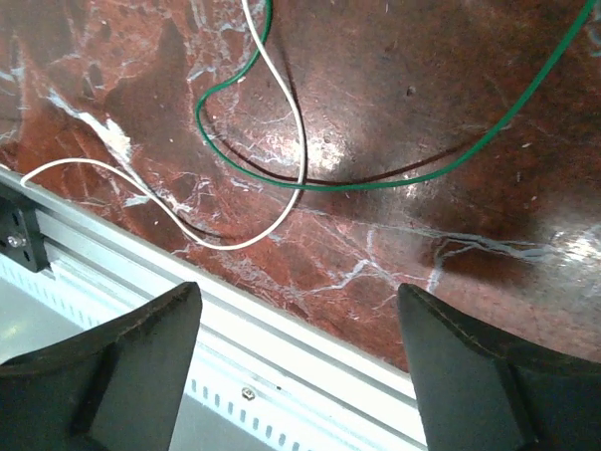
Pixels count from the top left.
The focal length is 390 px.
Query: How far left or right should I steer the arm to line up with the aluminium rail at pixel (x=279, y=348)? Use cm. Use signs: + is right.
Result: -0.7
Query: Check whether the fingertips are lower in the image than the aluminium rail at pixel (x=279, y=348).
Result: no
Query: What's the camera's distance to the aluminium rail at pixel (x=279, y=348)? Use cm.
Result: 23.0
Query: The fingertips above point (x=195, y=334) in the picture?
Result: yes
